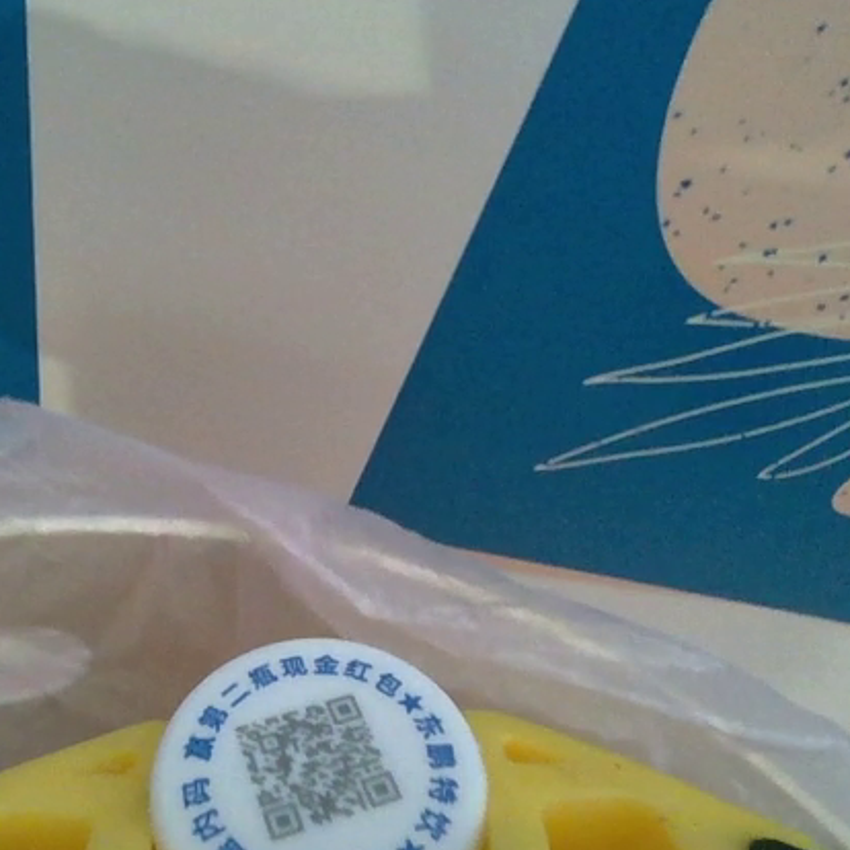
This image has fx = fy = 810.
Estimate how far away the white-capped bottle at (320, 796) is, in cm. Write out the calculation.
Physical size ≈ 2.7 cm
Endpoints: (150, 796), (485, 796)
Apparent size = 485 − 150 = 335 px
Distance = focal length × physical size / apparent size = 810 × 2.7 / 335 = 6.5 cm
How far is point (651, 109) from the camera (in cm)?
19.6
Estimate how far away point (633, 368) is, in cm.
26.2
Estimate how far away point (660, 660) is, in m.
0.120
